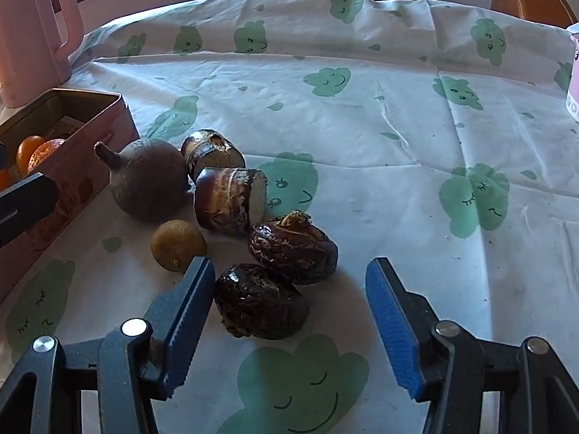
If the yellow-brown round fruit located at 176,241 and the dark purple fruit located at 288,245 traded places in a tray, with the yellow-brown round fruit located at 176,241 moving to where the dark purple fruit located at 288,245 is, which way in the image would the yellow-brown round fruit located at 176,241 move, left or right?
right
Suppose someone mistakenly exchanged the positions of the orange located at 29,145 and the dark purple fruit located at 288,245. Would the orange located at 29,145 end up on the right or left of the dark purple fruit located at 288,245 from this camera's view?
right
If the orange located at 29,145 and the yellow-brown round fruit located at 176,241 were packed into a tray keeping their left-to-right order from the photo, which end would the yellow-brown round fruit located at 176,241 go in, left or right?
right
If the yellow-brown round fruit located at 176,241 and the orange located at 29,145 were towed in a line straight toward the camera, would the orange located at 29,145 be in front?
no
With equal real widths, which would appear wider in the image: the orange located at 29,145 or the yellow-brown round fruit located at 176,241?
the yellow-brown round fruit
